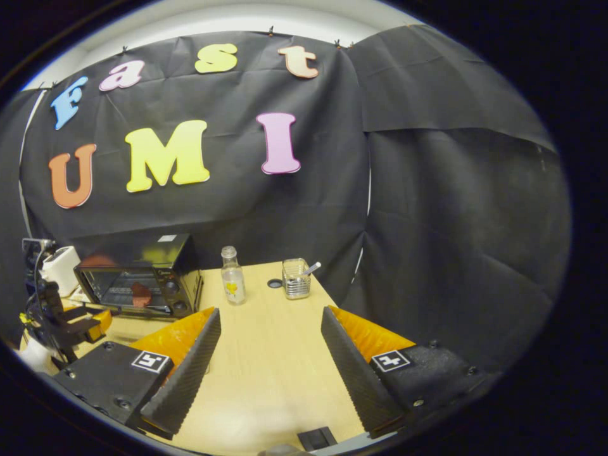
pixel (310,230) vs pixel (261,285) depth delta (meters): 0.291
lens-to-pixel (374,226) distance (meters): 0.974
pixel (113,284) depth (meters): 0.405
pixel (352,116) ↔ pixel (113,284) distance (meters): 1.252
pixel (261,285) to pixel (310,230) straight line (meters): 0.386
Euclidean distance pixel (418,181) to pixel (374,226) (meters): 0.357
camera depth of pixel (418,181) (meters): 0.696
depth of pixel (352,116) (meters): 0.828
